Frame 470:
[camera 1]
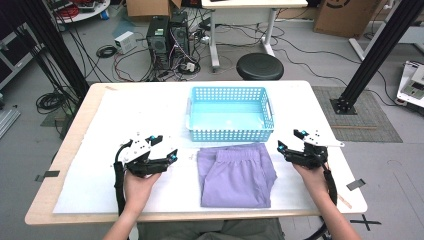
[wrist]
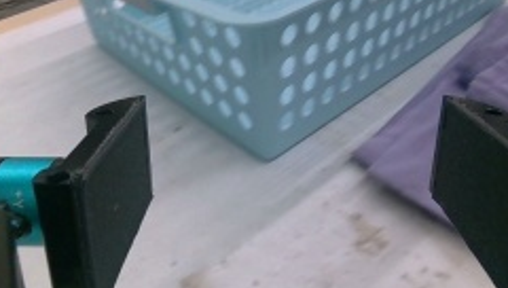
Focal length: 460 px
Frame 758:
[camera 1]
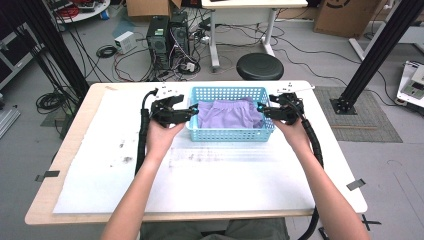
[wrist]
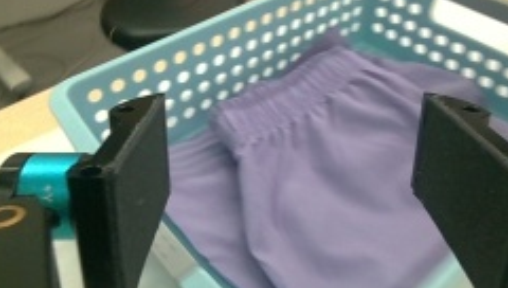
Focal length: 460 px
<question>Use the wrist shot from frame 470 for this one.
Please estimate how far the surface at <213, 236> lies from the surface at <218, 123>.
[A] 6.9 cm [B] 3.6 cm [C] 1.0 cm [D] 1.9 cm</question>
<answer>A</answer>
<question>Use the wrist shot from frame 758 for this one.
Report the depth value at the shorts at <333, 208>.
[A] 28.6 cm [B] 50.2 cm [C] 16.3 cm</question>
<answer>A</answer>
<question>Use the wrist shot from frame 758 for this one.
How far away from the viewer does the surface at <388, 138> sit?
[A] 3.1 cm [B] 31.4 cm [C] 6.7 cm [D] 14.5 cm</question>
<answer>B</answer>
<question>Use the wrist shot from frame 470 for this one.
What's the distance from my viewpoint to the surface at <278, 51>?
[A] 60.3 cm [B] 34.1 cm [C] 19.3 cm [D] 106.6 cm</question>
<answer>C</answer>
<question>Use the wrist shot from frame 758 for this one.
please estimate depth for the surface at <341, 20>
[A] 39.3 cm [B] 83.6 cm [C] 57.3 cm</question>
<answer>A</answer>
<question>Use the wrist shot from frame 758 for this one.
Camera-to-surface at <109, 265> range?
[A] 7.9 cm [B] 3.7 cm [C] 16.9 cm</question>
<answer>A</answer>
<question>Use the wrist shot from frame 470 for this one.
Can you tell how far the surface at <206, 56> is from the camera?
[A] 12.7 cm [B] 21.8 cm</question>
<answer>B</answer>
